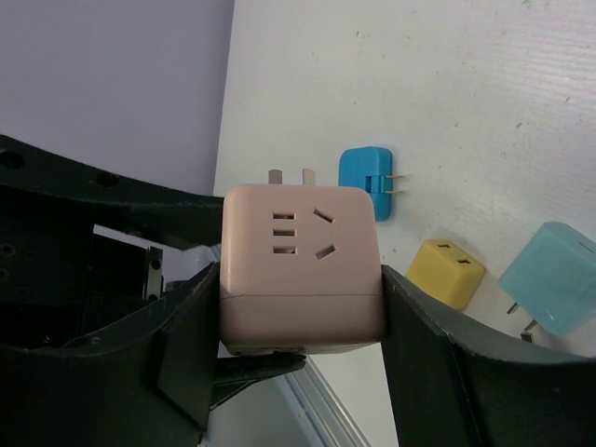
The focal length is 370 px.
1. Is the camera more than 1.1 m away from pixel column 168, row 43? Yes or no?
no
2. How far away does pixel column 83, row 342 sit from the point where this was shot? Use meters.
roughly 0.074 m
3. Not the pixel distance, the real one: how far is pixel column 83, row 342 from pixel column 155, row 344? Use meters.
roughly 0.014 m
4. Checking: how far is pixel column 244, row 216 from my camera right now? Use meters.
roughly 0.127 m
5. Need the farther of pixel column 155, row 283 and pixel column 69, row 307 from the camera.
pixel column 155, row 283
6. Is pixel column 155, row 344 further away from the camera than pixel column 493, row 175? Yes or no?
no
